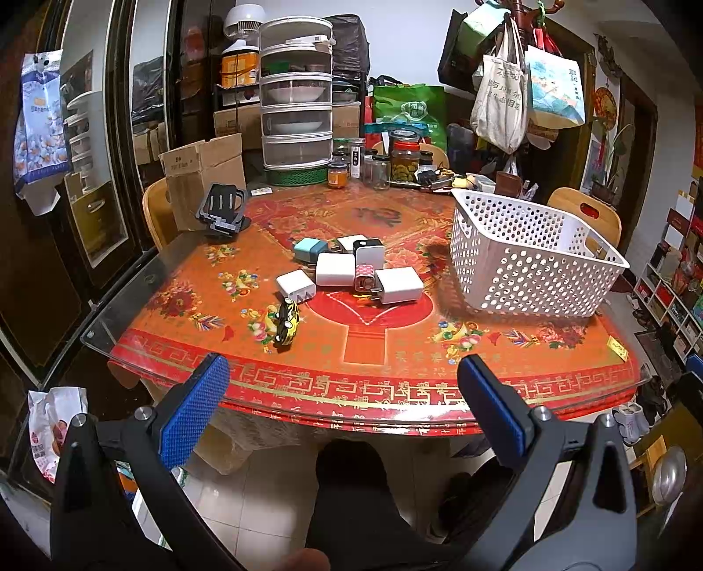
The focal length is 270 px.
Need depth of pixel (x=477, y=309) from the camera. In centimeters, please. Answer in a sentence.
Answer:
The photo places pixel (x=477, y=309) at a depth of 36.4 centimetres.
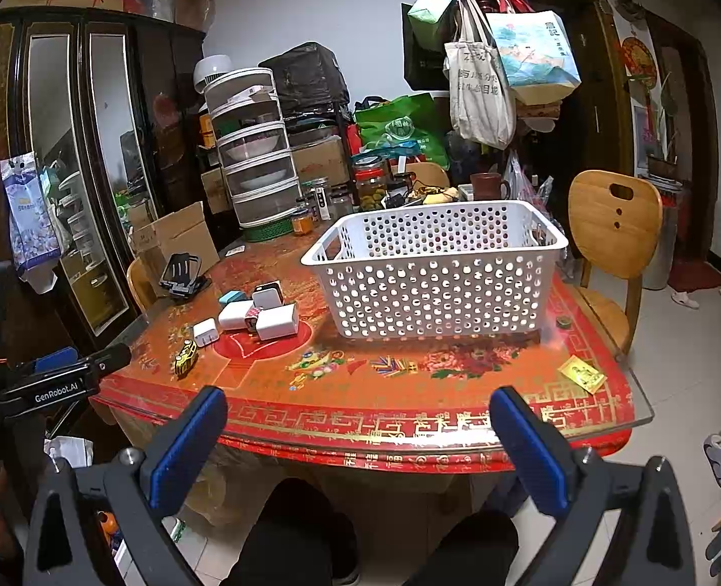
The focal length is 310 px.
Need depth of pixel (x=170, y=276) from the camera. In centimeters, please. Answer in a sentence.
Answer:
The photo places pixel (x=170, y=276) at a depth of 68.5 centimetres.
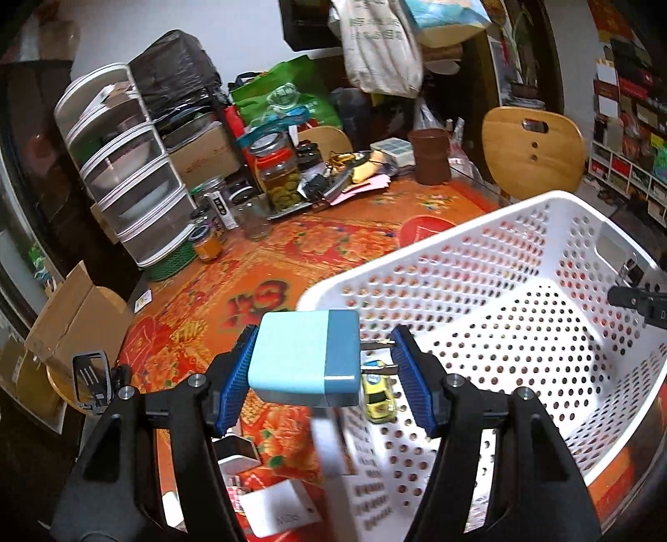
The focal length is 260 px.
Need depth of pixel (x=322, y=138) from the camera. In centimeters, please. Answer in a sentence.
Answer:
The photo places pixel (x=322, y=138) at a depth of 95.9 centimetres.
